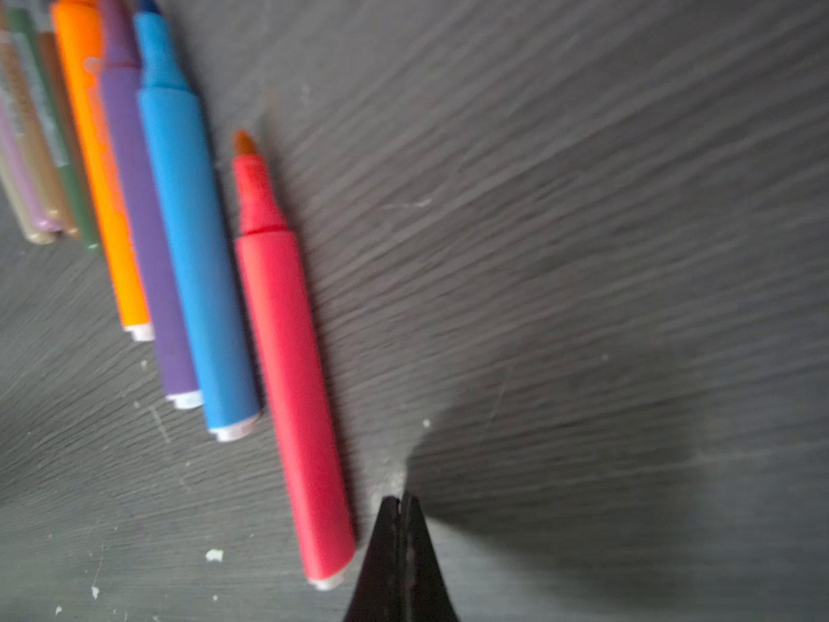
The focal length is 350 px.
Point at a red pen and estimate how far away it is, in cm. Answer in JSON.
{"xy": [279, 305], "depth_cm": 9.6}
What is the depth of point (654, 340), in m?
0.069
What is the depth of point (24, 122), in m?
0.130
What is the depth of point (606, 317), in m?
0.072
